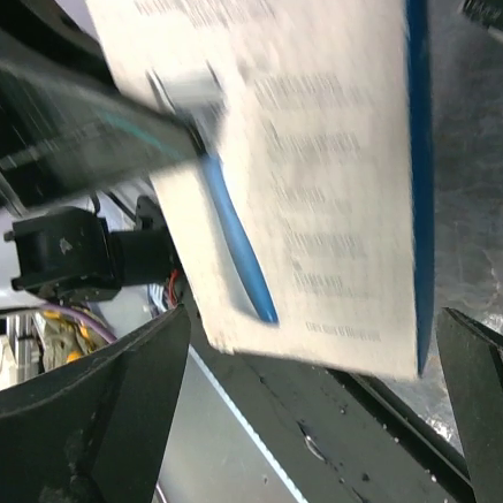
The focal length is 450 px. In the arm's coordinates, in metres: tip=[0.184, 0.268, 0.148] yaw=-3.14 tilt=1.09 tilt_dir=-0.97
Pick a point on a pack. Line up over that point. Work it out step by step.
Pack: pixel (298, 151)
Going straight down, the gripper lands at: (402, 302)
Error right in the image ≈ -0.015 m
Error up in the image ≈ 0.058 m
Image right, in the arm's axes = (cos(yaw), sin(yaw)) = (cos(-3.14), sin(-3.14)) = (-1.000, -0.002)
Image up, in the arm's axes = (-sin(yaw), cos(yaw)) = (0.002, -1.000)
Move = error right · image right + error up · image up = -0.015 · (-1.000, -0.002) + 0.058 · (0.002, -1.000) = (0.015, -0.058) m
Target = tip + move = (0.184, 0.268) + (0.015, -0.058) = (0.199, 0.210) m
Length of the move = √(0.015² + (-0.058)²) = 0.060 m
Lined up before the move (within 0.02 m)? 0.060 ≥ 0.02, so no
